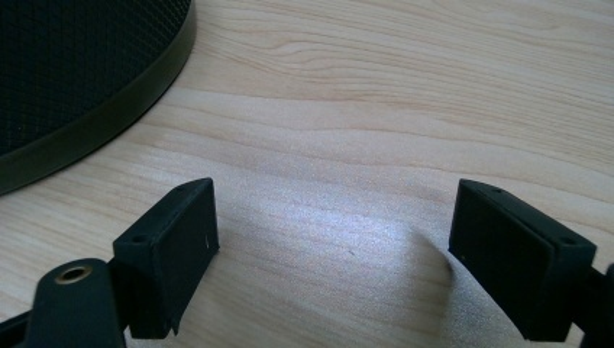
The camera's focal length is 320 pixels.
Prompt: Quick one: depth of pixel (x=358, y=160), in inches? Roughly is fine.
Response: The distance from the camera to pixel (x=358, y=160) is 5 inches.

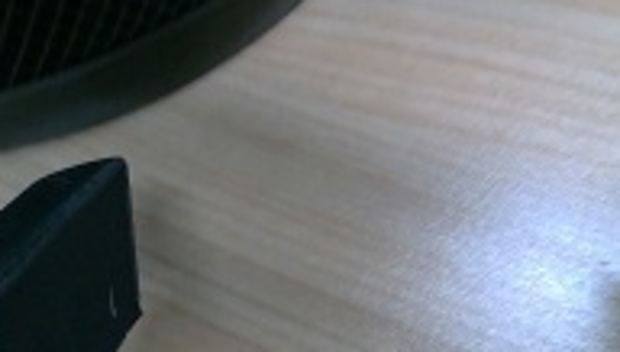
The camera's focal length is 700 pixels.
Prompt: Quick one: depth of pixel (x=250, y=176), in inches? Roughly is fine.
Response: The distance from the camera to pixel (x=250, y=176) is 5 inches.

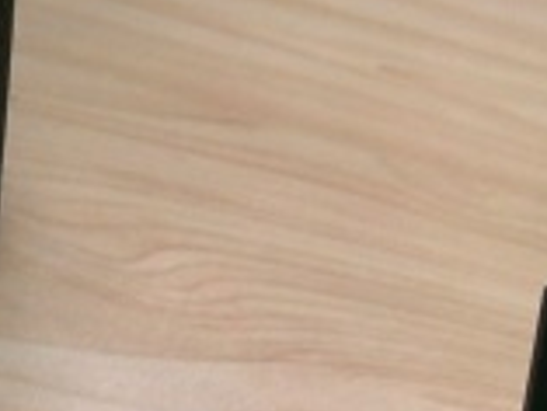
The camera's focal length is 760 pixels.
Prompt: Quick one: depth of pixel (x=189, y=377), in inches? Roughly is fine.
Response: The distance from the camera to pixel (x=189, y=377) is 7 inches.

